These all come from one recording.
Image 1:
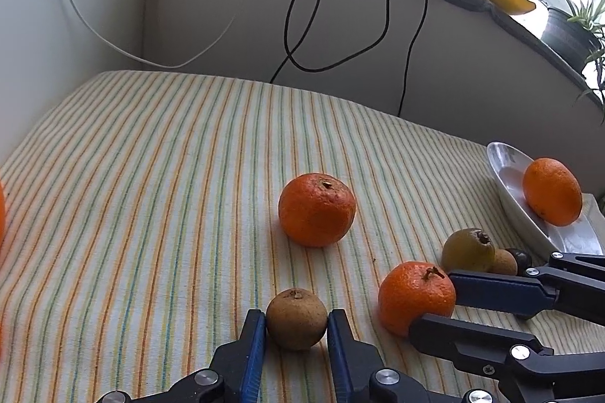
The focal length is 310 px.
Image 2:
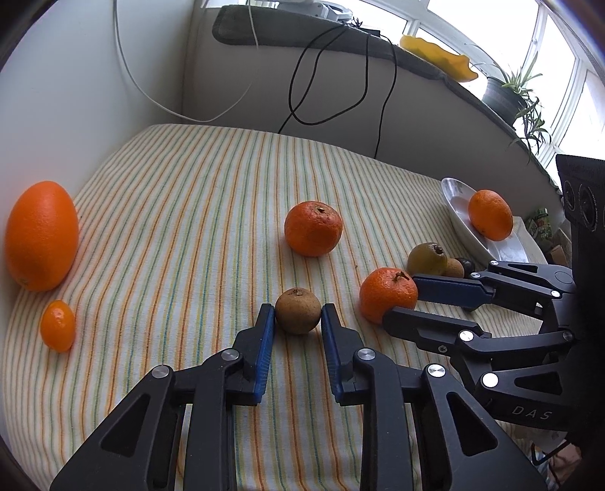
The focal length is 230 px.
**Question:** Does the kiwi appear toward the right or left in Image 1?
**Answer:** right

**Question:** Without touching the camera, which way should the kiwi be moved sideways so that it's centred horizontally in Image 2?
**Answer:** left

